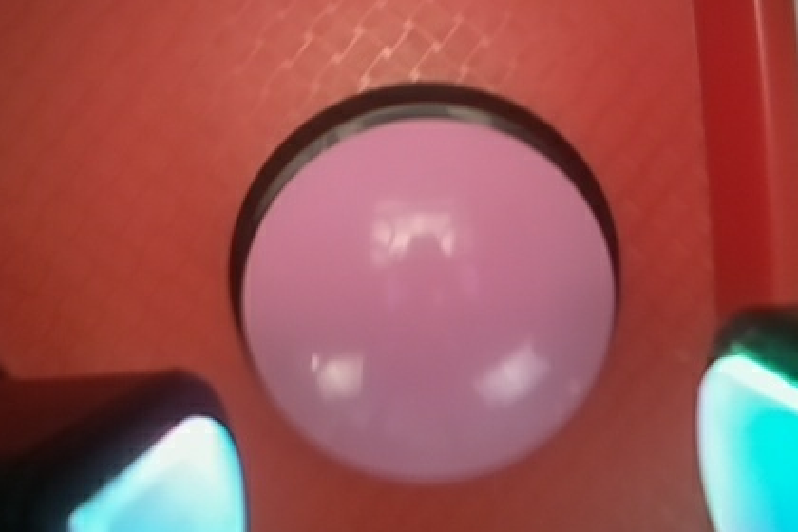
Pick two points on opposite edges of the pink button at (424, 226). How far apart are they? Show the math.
True size ≈ 8.3 cm
Opposite edges: (424, 84), (424, 481)
Apparent size = 481 - 84 = 397 px
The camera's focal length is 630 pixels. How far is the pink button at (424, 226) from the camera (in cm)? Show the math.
Distance = focal length * true size / apparent size = 630 * 8.3 / 397 = 13.2 cm
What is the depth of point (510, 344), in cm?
12.3
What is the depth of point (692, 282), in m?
0.165
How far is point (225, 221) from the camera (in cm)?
15.2
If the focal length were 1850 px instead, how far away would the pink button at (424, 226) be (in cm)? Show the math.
Distance = focal length * true size / apparent size = 1850 * 8.3 / 397 = 38.7 cm
